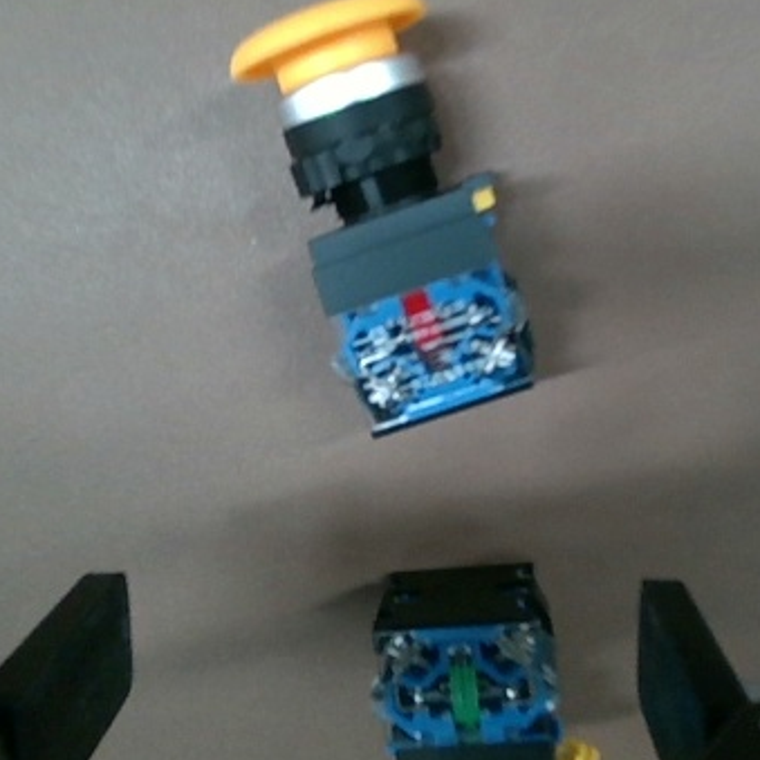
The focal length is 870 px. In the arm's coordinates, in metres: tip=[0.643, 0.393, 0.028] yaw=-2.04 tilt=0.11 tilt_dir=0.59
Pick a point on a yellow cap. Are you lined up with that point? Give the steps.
Yellow cap: at (332, 34)
Going straight down, the gripper lands at: (412, 545)
Offset right in the picture ≈ -0.008 m
Offset up in the picture ≈ 0.105 m
Picture right, in the arm's axes = (cos(yaw), sin(yaw)) = (cos(-2.04), sin(-2.04)) = (-0.452, -0.892)
Picture up, in the arm's axes = (-sin(yaw), cos(yaw)) = (0.892, -0.452)
Move = offset right * picture right + offset up * picture up = -0.008 * (-0.452, -0.892) + 0.105 * (0.892, -0.452) = (0.097, -0.040) m
Goal = tip + move = (0.643, 0.393) + (0.097, -0.040) = (0.740, 0.353) m
Length of the move = sqrt(0.097^2 + (-0.040)^2) = 0.105 m
Lined up (within 0.02 m)? 0.105 >= 0.02, so no
